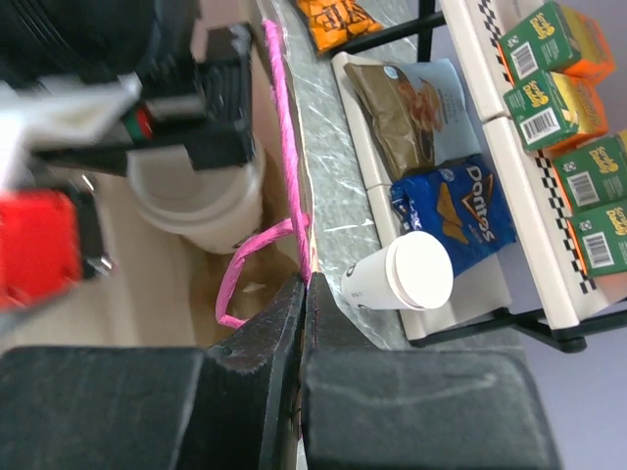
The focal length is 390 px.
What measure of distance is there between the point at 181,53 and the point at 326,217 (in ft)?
1.38

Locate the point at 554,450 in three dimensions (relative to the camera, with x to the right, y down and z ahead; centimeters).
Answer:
(1.8, 1.7, 2.9)

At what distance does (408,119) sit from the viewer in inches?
23.29

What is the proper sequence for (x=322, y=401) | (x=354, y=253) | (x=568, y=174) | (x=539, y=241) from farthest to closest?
(x=354, y=253) > (x=568, y=174) > (x=539, y=241) > (x=322, y=401)

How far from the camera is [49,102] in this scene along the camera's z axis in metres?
0.11

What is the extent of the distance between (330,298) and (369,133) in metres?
0.52

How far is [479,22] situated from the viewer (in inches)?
18.09

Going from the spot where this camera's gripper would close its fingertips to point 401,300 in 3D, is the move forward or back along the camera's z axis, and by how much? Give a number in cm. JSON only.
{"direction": "forward", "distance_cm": 27.6}

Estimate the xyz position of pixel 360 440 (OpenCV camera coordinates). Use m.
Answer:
(0.003, 0.016, 0.029)

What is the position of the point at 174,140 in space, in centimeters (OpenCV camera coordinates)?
(-4.7, -3.0, 12.3)

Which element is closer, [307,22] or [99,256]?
[99,256]

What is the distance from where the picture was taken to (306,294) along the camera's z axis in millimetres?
119

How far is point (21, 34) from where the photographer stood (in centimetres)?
11.0

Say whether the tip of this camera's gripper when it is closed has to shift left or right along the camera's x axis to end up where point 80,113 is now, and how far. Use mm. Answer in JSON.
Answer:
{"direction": "left", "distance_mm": 61}

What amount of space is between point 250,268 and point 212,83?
0.784ft

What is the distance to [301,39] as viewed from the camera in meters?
0.61

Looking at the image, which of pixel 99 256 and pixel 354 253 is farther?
pixel 354 253

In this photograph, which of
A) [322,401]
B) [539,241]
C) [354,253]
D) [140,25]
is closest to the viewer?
[322,401]

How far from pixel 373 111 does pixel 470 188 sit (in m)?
0.21

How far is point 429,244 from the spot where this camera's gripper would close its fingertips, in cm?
33.0

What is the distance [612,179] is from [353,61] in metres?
0.40

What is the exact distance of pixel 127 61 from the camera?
0.381ft

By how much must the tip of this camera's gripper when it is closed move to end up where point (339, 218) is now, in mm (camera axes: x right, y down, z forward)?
(32, -39, 403)

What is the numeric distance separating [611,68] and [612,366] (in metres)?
0.45

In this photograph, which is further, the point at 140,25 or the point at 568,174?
the point at 568,174

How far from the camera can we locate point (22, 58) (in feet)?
0.38

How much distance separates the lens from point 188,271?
311 mm
